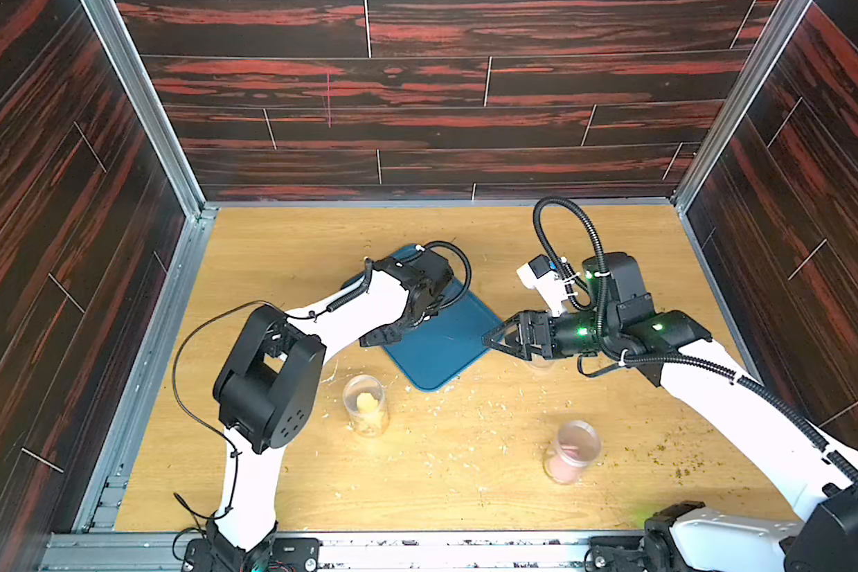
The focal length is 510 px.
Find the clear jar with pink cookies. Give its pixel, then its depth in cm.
(568, 460), 75.5 cm
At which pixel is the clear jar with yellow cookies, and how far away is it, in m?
(365, 397), 0.864 m
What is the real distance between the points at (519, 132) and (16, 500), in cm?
104.9
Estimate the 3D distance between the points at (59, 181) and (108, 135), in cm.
16.4
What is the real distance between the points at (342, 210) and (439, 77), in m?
0.41
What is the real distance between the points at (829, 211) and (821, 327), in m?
0.19
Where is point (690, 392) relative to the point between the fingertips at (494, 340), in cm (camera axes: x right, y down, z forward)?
16.9, 1.5, -23.3
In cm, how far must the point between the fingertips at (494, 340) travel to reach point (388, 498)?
31.5
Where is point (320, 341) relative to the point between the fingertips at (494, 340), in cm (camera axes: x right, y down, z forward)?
-22.1, -3.9, -23.2
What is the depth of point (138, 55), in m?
0.96
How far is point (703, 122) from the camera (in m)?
1.08
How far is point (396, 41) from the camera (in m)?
0.93
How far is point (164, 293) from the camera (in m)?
1.12
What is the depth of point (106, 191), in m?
0.92
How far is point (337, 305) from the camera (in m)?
0.59
